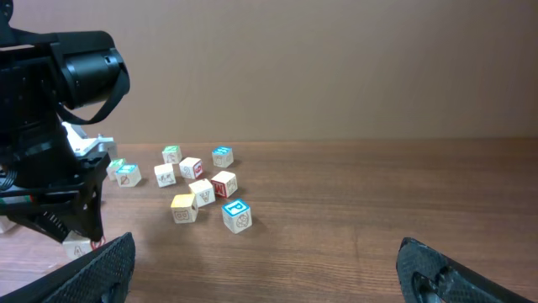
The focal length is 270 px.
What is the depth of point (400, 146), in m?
0.57
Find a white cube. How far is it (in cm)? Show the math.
Position in the image: (200, 188)
Edge pixels: (198, 181), (207, 203)
Apparent size = sqrt((207 - 198)**2 + (203 - 181)**2) = 24 px
Physical size ~ 3.7 cm
Distance from the camera = focal length * physical size / apparent size = 270 * 3.7 / 24 = 41.6 cm
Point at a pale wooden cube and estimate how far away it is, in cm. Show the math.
Position in the image: (183, 206)
Edge pixels: (183, 195), (185, 222)
Apparent size = sqrt((185 - 183)**2 + (222 - 195)**2) = 27 px
Physical size ~ 4.0 cm
Distance from the camera = focal length * physical size / apparent size = 270 * 4.0 / 27 = 40.0 cm
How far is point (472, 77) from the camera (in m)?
0.53
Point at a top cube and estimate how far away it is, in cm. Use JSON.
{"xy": [223, 155], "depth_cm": 52.8}
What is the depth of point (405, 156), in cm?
52.7
